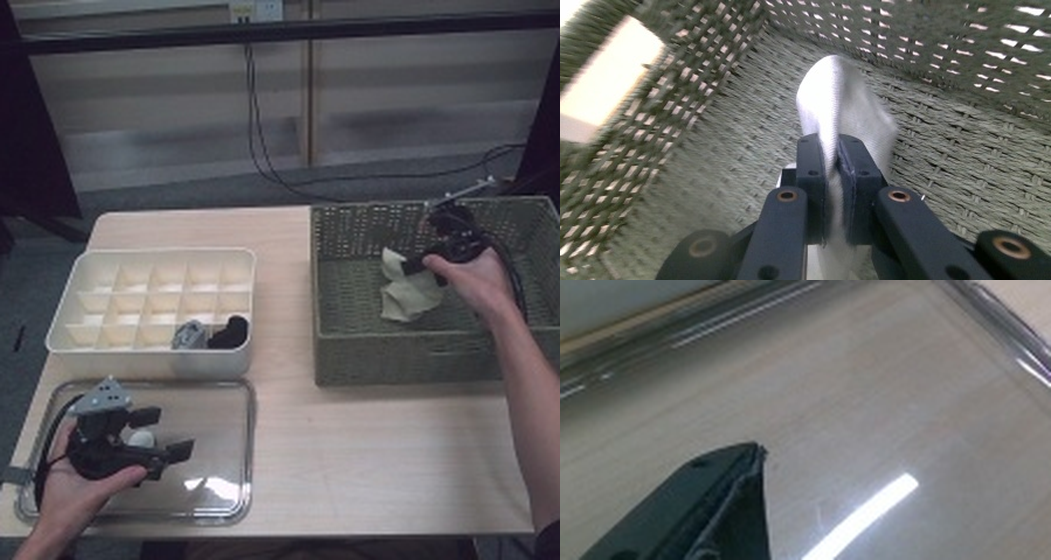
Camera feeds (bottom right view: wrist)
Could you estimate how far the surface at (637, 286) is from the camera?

Approximately 17.2cm.

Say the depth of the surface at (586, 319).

Roughly 17.1cm from the viewpoint.

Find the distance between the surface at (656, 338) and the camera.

It's roughly 17.9cm from the lens.

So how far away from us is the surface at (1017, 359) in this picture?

It's 18.8cm away.

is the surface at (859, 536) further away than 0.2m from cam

no

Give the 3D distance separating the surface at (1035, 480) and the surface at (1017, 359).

Straight line: 4.6cm.

